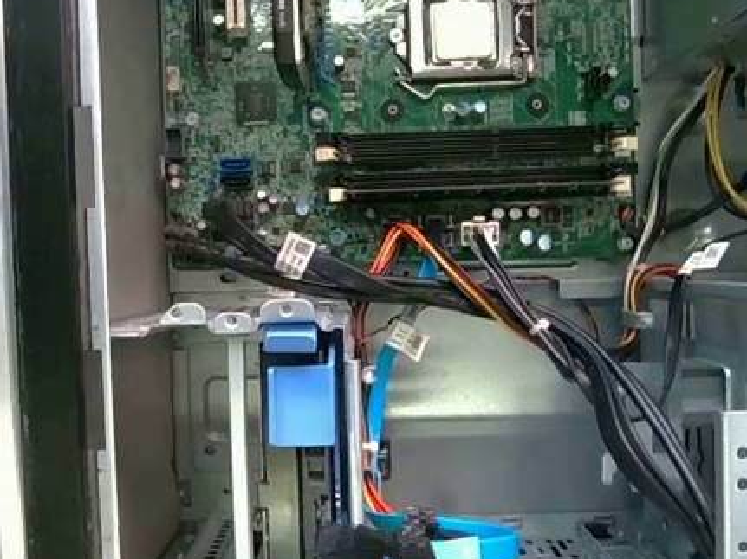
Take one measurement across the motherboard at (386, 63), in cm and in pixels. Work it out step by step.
Real size ≈ 24.3 cm
Edge pixels: (165, 63), (631, 63)
Size in pixels = 631 - 165 = 466 px
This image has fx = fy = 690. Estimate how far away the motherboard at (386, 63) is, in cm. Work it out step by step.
Distance from the camera = focal length * real size / size in pixels = 690 * 24.3 / 466 = 36.0 cm
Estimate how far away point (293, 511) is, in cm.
22.8
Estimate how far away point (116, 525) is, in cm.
21.5
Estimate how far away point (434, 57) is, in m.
0.35
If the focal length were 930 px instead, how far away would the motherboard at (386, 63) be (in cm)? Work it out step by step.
Distance from the camera = focal length * real size / size in pixels = 930 * 24.3 / 466 = 48.5 cm
